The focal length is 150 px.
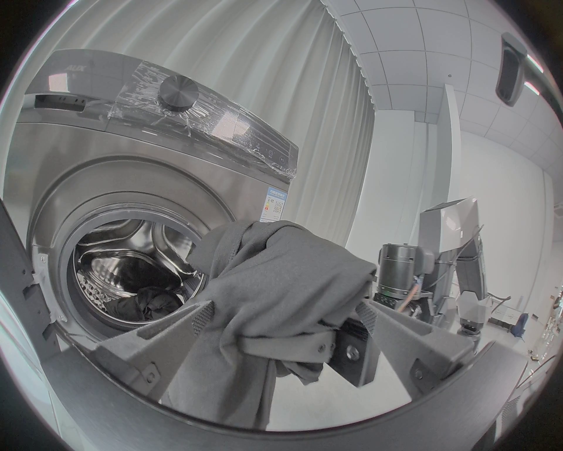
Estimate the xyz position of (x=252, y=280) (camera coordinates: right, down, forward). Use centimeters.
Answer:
(-1.7, 3.3, 8.8)

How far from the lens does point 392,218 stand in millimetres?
2015

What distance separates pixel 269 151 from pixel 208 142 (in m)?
0.126

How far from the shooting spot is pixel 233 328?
0.077m

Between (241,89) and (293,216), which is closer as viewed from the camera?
(241,89)

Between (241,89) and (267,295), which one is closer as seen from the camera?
(267,295)

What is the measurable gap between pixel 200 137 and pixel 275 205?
0.697ft

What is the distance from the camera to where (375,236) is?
7.049 ft

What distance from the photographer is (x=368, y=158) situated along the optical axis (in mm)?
2205

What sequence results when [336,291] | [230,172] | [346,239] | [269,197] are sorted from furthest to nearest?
1. [346,239]
2. [269,197]
3. [230,172]
4. [336,291]

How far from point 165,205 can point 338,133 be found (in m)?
1.552

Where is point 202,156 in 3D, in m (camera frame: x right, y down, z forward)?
(-0.124, -0.108, 0.210)

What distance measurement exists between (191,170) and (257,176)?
0.126m

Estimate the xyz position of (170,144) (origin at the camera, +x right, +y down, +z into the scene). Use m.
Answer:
(-0.157, -0.116, 0.171)

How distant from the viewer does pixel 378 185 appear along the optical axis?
7.032 ft

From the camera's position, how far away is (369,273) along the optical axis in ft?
0.248

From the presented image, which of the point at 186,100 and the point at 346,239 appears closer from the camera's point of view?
the point at 186,100

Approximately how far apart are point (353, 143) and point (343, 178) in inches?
18.98

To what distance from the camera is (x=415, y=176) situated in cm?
179.6

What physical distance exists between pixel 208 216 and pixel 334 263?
24.0cm

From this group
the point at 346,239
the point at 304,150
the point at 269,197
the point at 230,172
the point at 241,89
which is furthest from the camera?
the point at 346,239

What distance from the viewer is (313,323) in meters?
0.076

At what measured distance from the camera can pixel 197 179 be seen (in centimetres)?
21.9
